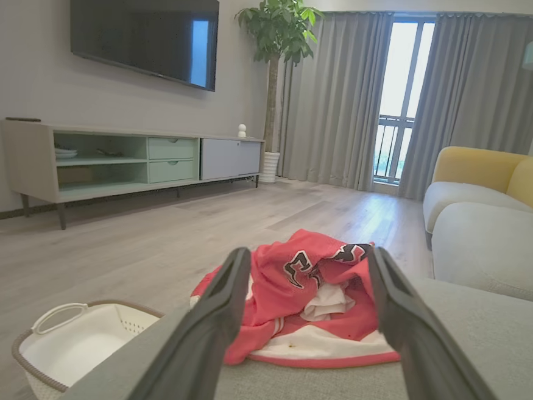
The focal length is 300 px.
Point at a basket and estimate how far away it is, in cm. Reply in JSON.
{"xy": [76, 341], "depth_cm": 66.8}
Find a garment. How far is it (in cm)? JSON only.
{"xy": [314, 293], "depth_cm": 33.3}
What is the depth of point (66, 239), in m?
1.361
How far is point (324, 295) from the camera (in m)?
0.338
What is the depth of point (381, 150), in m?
3.791
